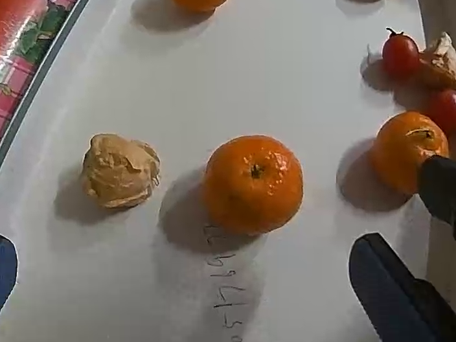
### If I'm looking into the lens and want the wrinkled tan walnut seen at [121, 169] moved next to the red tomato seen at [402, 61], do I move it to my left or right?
left

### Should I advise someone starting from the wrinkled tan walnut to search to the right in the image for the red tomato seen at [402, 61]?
yes

